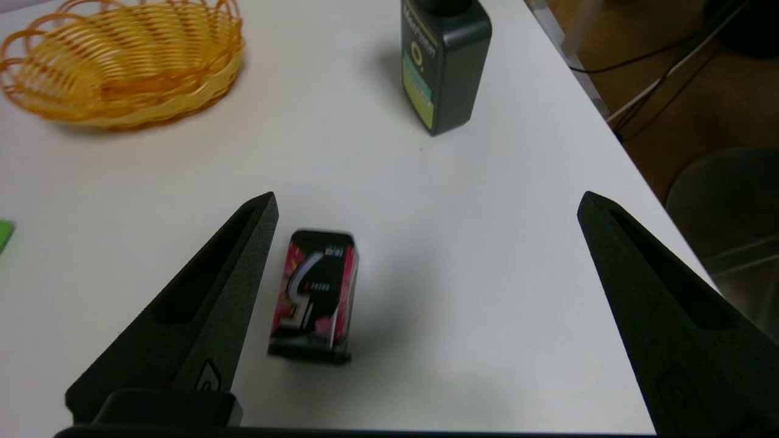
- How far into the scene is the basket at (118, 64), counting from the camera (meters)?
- Approx. 0.327m.
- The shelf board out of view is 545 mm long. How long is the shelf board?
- 545 mm
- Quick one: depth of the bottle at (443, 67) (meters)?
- Approx. 0.237m.
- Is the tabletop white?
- Yes, it is.
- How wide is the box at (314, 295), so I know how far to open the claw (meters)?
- Approx. 0.042m.
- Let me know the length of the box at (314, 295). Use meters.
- Approx. 0.075m.
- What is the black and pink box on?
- The black and pink box is on the white table.
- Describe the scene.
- A white table holds a yellow woven basket, a dark container with a green and yellow label, and a small black and pink box. Two black gripper fingers reach in from the left and right. Some cables are visible over a brown floor at the upper right.
